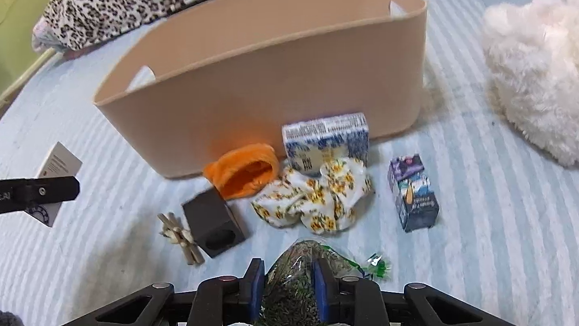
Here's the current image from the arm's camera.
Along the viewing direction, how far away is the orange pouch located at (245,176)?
Approximately 24.9 centimeters.
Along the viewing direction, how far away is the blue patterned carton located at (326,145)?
Approximately 22.2 centimeters.
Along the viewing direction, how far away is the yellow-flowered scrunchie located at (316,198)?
Approximately 20.5 centimeters.
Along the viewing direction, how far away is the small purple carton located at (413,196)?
Approximately 19.6 centimeters.
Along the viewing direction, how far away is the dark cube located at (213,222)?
Approximately 21.5 centimeters.
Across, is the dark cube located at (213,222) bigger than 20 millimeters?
Yes.
